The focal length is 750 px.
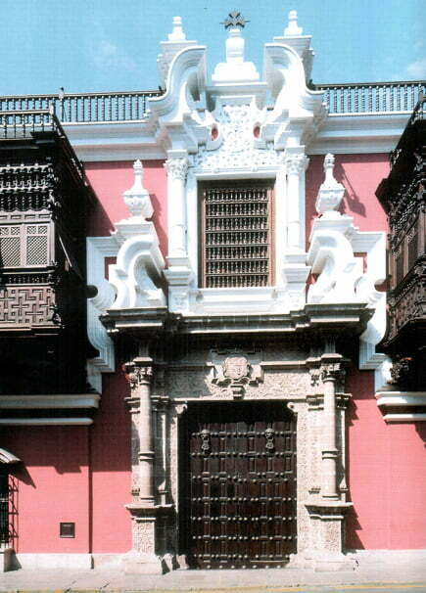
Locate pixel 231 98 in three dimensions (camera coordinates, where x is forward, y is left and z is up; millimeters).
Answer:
(13883, -343, 3658)

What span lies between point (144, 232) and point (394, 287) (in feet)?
14.6

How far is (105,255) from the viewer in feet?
45.4

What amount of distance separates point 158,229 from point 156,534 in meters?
5.39

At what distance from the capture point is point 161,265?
1345 centimetres

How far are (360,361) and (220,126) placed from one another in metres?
4.98

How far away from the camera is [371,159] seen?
13914 millimetres

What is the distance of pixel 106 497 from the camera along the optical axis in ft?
43.3

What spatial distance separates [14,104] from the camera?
1352 cm

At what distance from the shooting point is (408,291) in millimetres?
12102

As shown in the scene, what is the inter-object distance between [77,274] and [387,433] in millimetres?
6068

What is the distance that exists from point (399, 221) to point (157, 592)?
287 inches

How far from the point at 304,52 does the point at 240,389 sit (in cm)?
627

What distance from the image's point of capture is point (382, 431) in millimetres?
13094

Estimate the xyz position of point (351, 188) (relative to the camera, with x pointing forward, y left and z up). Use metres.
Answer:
(13.84, -2.54, 1.99)

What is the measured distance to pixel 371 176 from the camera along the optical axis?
13844mm

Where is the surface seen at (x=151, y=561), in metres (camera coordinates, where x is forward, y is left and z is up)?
(12.36, 1.01, -4.35)

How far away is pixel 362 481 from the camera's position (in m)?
13.0
